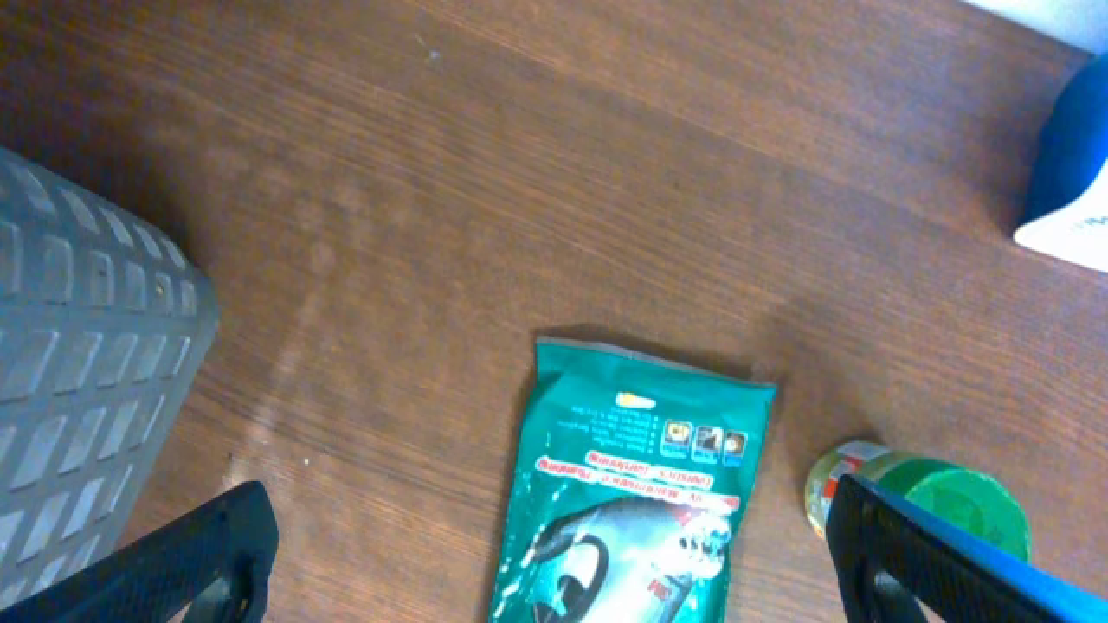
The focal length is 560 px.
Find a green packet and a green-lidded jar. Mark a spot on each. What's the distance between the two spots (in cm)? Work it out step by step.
Green packet: pixel (644, 426), depth ~ 31.1 cm
Green-lidded jar: pixel (956, 492), depth ~ 25.6 cm
Offset in the image plane ~ 13.7 cm
Depth offset = 31.1 - 25.6 = 5.5 cm
Total distance = sqrt(offset in the image plane**2 + depth offset**2) = sqrt(13.7**2 + 5.5**2) = 14.8 cm
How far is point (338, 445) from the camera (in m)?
0.326
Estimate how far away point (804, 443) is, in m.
0.340
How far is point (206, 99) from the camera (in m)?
0.340
